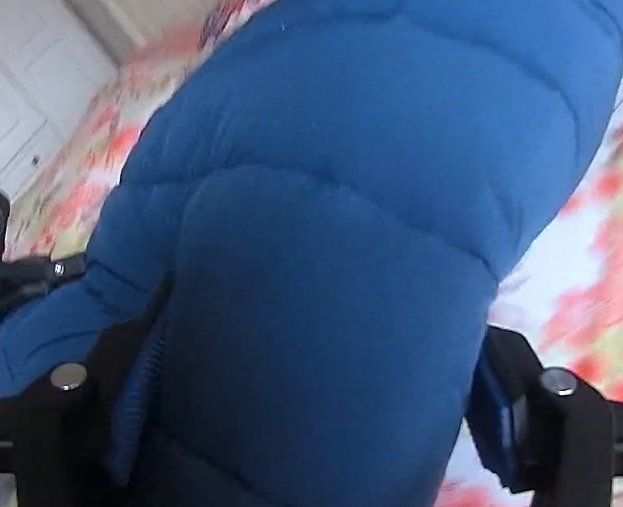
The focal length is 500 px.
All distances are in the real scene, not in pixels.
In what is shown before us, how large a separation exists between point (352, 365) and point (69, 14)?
8.460ft

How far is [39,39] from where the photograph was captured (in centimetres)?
196.9

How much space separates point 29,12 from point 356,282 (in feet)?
8.290

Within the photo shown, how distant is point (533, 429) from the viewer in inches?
3.06

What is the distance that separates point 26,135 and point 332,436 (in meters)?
2.434

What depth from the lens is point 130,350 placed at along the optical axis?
0.299ft

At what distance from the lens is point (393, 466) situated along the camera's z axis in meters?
0.084

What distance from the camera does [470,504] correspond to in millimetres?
174

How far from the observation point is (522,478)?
0.244 feet

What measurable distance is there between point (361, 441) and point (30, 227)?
1.976ft

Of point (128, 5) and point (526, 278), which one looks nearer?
point (526, 278)

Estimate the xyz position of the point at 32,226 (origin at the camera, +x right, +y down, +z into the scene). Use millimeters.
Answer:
(-349, -20, 556)

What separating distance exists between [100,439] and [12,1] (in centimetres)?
253.4

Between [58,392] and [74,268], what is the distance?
0.543 ft

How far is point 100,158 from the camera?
556mm

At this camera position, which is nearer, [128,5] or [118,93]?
[118,93]

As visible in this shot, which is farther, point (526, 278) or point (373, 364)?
point (526, 278)

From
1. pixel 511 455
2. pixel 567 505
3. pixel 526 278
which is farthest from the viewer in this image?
pixel 526 278

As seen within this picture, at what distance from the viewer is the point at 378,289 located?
0.292 ft

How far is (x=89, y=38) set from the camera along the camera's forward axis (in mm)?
2142

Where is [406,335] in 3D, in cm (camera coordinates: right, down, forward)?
(1.7, 1.5, 8.7)

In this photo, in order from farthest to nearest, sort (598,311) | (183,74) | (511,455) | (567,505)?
(183,74), (598,311), (511,455), (567,505)

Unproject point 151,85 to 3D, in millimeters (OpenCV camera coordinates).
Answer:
(-220, -223, 625)
